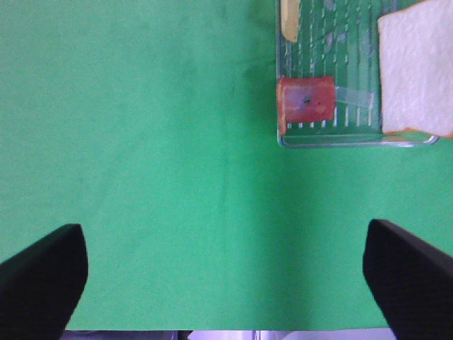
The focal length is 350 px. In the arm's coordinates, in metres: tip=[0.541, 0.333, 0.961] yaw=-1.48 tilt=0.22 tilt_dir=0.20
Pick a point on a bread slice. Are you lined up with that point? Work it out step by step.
Bread slice: pixel (415, 35)
Where the gripper would land: (226, 152)
Offset right in the picture ≈ 0.148 m
Offset up in the picture ≈ 0.105 m
Picture right, in the arm's axes = (cos(yaw), sin(yaw)) = (cos(-1.48), sin(-1.48)) = (0.091, -0.996)
Picture up, in the arm's axes = (-sin(yaw), cos(yaw)) = (0.996, 0.091)
Move = offset right · picture right + offset up · picture up = 0.148 · (0.091, -0.996) + 0.105 · (0.996, 0.091) = (0.118, -0.138) m
Target = tip + move = (0.541, 0.333) + (0.118, -0.138) = (0.659, 0.195) m
Length of the move = √(0.118² + (-0.138)²) = 0.182 m
Lined up (within 0.02 m)? 0.182 ≥ 0.02, so no
